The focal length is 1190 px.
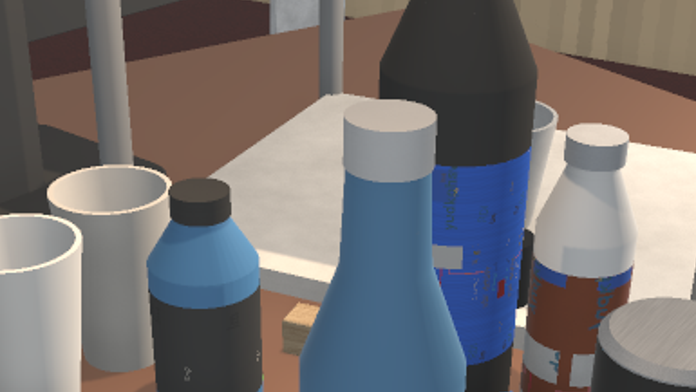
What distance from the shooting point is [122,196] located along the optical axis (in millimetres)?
676

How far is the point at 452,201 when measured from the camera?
561 mm

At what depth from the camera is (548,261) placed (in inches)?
22.80

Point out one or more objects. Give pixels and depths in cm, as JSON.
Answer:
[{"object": "cup", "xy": [114, 257], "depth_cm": 62.7}, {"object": "bottle", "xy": [577, 277], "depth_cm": 57.2}]

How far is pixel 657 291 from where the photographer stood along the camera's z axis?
72.5 cm

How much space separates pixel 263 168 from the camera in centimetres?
89.2

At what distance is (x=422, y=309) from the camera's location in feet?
1.296

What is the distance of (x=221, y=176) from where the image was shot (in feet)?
2.883

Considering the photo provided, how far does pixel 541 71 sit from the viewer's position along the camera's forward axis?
45.76 inches
